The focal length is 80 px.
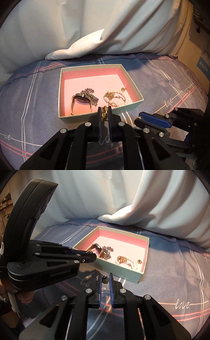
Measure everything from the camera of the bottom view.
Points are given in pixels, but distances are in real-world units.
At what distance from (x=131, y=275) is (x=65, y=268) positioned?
14.4cm

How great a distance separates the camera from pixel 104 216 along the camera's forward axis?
1.332ft

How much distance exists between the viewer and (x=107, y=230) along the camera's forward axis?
305 millimetres

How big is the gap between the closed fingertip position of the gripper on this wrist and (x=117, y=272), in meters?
0.068

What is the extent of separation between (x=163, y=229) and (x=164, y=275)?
19.2 centimetres

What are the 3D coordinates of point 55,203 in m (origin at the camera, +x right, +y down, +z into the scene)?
(-0.366, -0.383, 0.427)

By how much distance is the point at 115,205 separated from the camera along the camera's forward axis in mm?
378

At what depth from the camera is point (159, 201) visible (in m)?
0.177

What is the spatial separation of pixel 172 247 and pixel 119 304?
0.336 metres

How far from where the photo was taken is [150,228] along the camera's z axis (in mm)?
314

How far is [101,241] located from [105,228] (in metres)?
0.051

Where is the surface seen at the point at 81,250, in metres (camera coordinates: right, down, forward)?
(-0.046, -0.007, 0.154)

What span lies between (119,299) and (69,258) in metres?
0.077

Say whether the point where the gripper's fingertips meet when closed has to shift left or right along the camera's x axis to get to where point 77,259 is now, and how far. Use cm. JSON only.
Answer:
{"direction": "left", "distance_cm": 3.8}

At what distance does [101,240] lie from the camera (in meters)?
0.320

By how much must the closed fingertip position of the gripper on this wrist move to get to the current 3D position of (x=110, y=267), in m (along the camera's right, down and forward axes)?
(0.012, -0.006, 0.061)

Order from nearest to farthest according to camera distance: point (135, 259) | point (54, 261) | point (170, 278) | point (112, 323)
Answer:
point (54, 261)
point (112, 323)
point (170, 278)
point (135, 259)

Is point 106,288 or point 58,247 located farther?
point 106,288

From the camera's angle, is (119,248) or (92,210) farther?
(92,210)

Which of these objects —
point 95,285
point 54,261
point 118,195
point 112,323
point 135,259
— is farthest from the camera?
point 118,195

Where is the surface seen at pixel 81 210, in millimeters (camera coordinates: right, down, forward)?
(-157, -296, 469)

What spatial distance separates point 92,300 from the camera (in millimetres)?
66

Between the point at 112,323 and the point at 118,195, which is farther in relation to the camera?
the point at 118,195

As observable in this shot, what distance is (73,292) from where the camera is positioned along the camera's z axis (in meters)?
0.169

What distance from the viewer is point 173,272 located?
176 mm

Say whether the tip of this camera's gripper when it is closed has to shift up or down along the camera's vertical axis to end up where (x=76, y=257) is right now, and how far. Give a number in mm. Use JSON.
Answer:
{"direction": "up", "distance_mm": 33}

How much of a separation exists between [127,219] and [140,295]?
0.269 m
